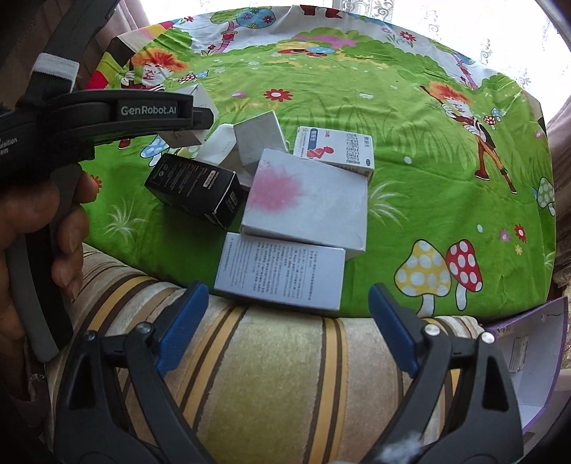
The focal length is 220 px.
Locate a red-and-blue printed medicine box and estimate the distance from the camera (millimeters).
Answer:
(335, 146), 174 millimeters

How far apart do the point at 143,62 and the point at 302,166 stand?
42.4 centimetres

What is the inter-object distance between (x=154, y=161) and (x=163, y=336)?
0.227 metres

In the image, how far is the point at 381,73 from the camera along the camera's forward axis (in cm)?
30.1

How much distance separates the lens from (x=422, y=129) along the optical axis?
9.42 inches

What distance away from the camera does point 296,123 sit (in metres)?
0.239

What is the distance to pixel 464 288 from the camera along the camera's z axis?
0.158 meters

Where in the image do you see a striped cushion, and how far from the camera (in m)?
(268, 374), 0.090 m

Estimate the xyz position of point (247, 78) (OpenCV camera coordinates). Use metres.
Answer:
(-0.066, -0.228, 0.290)

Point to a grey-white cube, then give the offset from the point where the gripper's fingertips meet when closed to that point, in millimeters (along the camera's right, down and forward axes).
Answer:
(258, 139), offset (-27, -106, 47)

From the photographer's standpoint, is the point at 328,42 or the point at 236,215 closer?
the point at 236,215

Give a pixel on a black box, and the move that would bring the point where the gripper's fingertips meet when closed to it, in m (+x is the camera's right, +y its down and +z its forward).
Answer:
[194, 186], offset (-0.076, -0.065, 0.034)

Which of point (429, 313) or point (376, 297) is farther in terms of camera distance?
point (429, 313)

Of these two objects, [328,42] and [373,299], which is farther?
[328,42]

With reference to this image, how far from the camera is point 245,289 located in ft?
0.445

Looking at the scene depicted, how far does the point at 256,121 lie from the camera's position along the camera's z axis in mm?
178

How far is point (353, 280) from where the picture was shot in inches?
6.69

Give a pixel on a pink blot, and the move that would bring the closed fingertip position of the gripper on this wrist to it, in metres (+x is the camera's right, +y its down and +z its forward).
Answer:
(275, 188), offset (-0.010, -0.060, 0.024)

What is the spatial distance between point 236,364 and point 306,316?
0.061 meters

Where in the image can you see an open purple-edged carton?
[531, 357]

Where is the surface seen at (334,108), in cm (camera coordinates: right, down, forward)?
(5.8, -14.6, 25.2)

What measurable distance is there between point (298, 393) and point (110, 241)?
238 millimetres

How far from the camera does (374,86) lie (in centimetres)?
27.9
